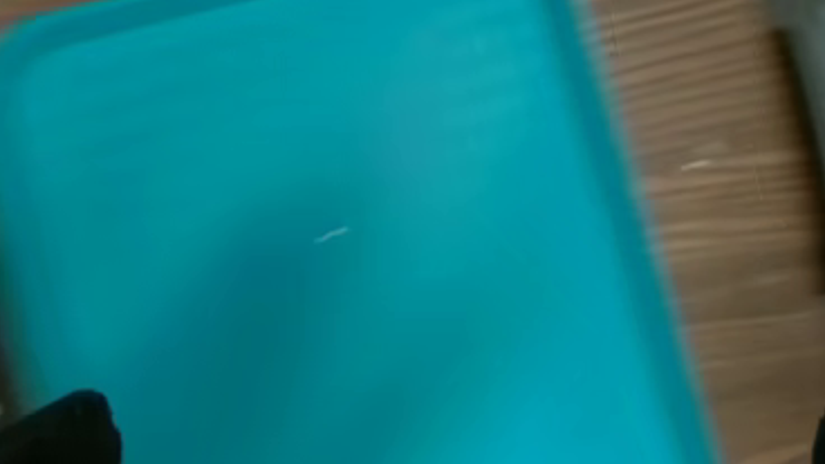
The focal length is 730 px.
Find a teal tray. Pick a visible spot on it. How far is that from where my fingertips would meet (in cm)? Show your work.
Where the fingertips would meet: at (460, 433), depth ≈ 9.5 cm
Teal tray: at (319, 229), depth ≈ 37.0 cm
Forward = object depth − fingertip depth = 37.0 − 9.5 = 27.5 cm
Right of the fingertips ≈ -7.4 cm
Down from the fingertips ≈ -0.6 cm
Distance = √(forward² + right² + down²) = √(27.5² + (-7.4)² + (-0.6)²) = 28.5 cm
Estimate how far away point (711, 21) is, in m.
0.412
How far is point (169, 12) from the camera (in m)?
0.360
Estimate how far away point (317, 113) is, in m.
0.372
